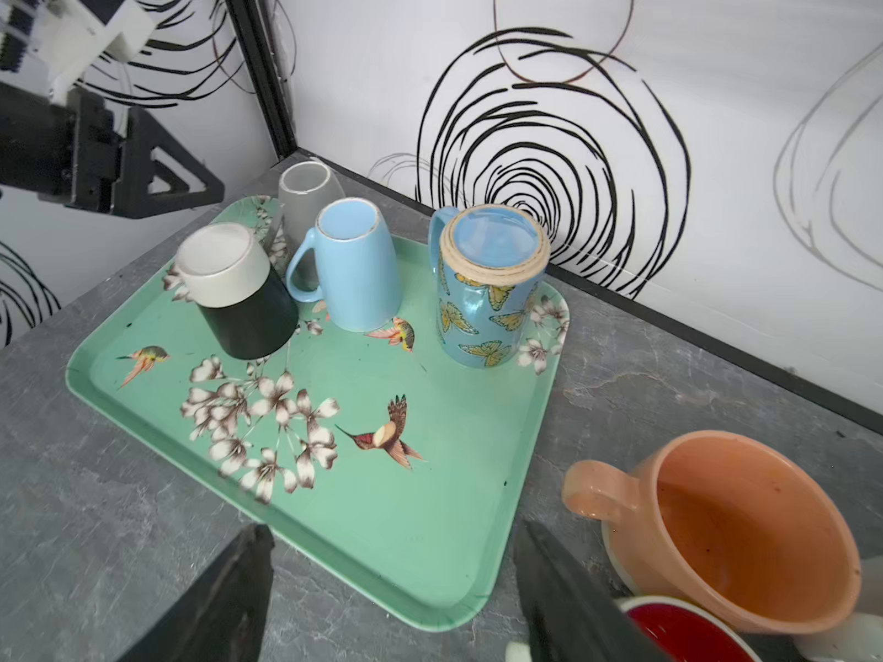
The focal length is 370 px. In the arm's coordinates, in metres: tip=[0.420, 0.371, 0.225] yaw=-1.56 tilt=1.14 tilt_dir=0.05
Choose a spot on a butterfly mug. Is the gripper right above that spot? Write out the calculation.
Butterfly mug: pixel (488, 244)
Spot straight below the gripper: (417, 605)
Error right in the picture ≈ 0.068 m
Error up in the picture ≈ 0.202 m
Picture right, in the arm's axes = (cos(yaw), sin(yaw)) = (cos(-1.56), sin(-1.56)) = (0.011, -1.000)
Picture up, in the arm's axes = (-sin(yaw), cos(yaw)) = (1.000, 0.011)
Move = error right * picture right + error up * picture up = 0.068 * (0.011, -1.000) + 0.202 * (1.000, 0.011) = (0.203, -0.066) m
New position = tip + move = (0.420, 0.371) + (0.203, -0.066) = (0.623, 0.305) m
Distance to move = sqrt(0.203^2 + (-0.066)^2) = 0.213 m
Lined up (within 0.02 m)? 0.213 >= 0.02, so no
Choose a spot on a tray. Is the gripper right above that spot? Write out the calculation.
Tray: pixel (407, 532)
Spot straight below the gripper: (417, 605)
Error right in the picture ≈ -0.006 m
Error up in the picture ≈ 0.043 m
Picture right, in the arm's axes = (cos(yaw), sin(yaw)) = (cos(-1.56), sin(-1.56)) = (0.011, -1.000)
Picture up, in the arm's axes = (-sin(yaw), cos(yaw)) = (1.000, 0.011)
Move = error right * picture right + error up * picture up = -0.006 * (0.011, -1.000) + 0.043 * (1.000, 0.011) = (0.043, 0.006) m
New position = tip + move = (0.420, 0.371) + (0.043, 0.006) = (0.463, 0.377) m
Distance to move = sqrt(0.043^2 + 0.006^2) = 0.043 m
Lined up (within 0.02 m)? 0.043 >= 0.02, so no
